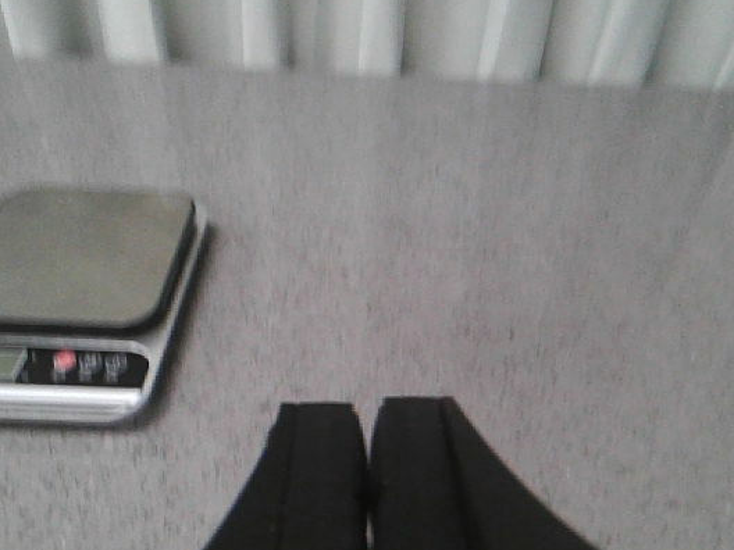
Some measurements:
distance camera the surface at (446, 2)
In mm, please. Answer in JSON. -> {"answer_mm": 741}
Q: distance between the surface at (296, 499) and the surface at (376, 286)? In mm, please. Answer in JSON. -> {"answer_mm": 403}
the depth at the surface at (281, 529)? In mm, please. Answer in JSON. -> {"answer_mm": 79}
